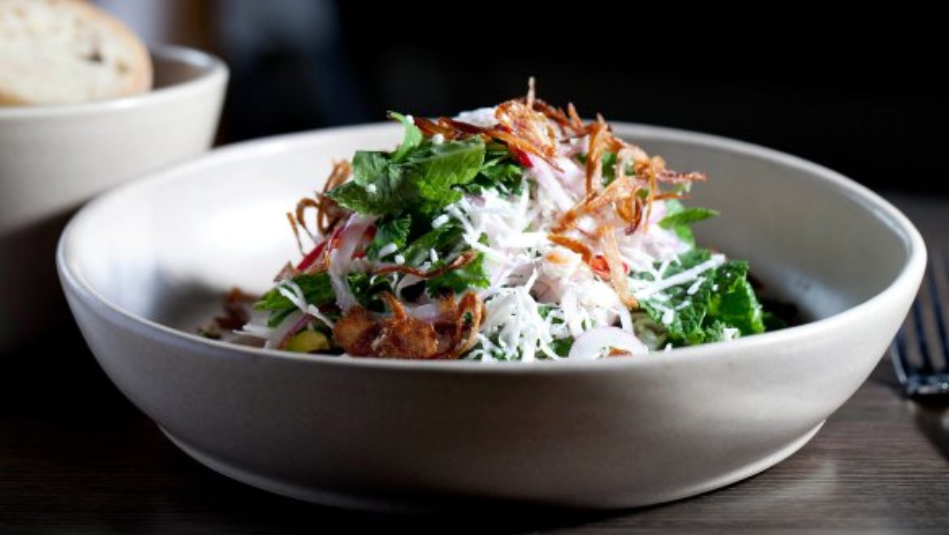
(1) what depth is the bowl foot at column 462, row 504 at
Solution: It's 42.8 cm away.
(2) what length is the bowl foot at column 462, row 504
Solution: 14.1 cm, roughly.
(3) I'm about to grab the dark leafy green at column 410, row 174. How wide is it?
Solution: I'd estimate 2.6 cm.
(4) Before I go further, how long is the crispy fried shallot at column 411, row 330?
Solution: close to 3.4 cm
